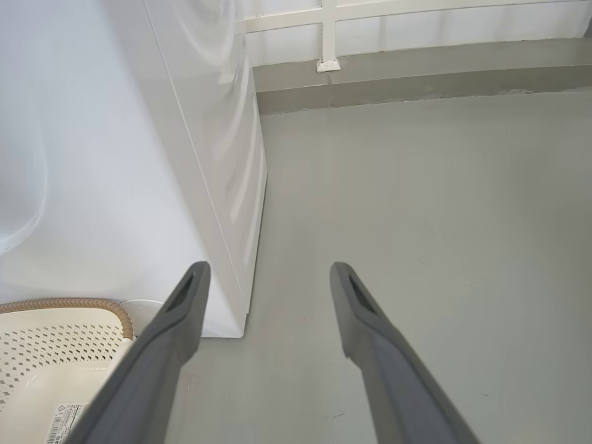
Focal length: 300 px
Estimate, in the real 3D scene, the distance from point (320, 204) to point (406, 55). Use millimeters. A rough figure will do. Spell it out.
Seven hundred forty-four millimetres.
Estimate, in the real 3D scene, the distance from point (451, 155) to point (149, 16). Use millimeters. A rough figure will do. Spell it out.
Seven hundred thirty-eight millimetres.
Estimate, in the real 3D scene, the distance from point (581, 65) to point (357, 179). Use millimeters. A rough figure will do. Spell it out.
Seven hundred eighty millimetres.
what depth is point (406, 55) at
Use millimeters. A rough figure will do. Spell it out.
One thousand one hundred six millimetres.
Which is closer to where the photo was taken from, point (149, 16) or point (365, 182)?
Point (149, 16).
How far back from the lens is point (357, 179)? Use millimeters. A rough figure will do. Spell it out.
Seven hundred thirty-two millimetres.
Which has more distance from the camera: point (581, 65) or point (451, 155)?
Point (581, 65).
